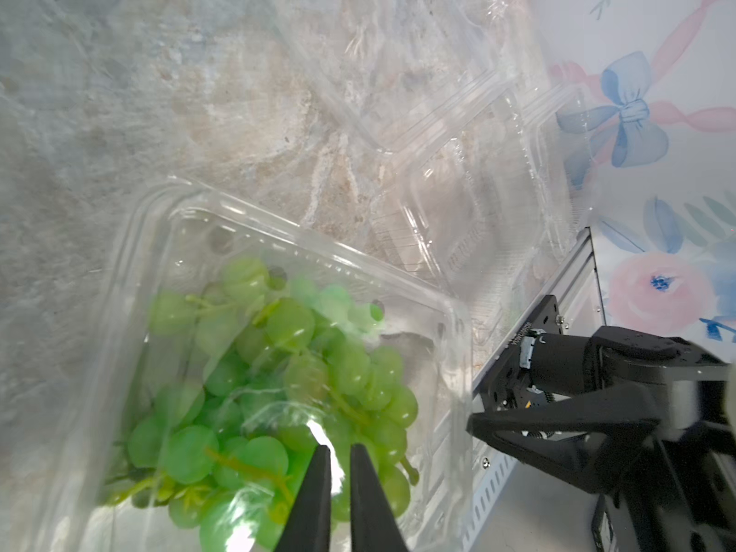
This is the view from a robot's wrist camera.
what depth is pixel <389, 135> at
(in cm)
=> Around 24.7 cm.
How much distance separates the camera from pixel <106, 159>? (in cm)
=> It's roughly 12.7 cm from the lens.
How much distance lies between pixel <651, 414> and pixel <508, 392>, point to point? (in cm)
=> About 22.7 cm.
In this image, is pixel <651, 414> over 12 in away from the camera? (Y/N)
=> N
